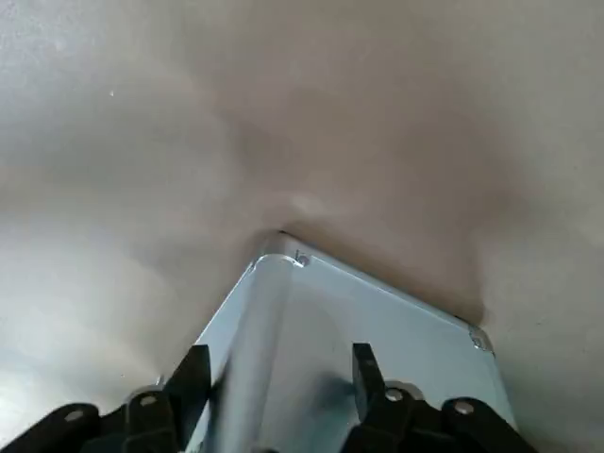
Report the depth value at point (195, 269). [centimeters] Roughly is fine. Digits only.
23
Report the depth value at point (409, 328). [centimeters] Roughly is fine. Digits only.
19
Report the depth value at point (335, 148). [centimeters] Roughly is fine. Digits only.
17
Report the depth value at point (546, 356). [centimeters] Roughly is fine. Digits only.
25
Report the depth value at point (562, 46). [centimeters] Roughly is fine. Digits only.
13
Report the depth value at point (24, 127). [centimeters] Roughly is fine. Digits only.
18
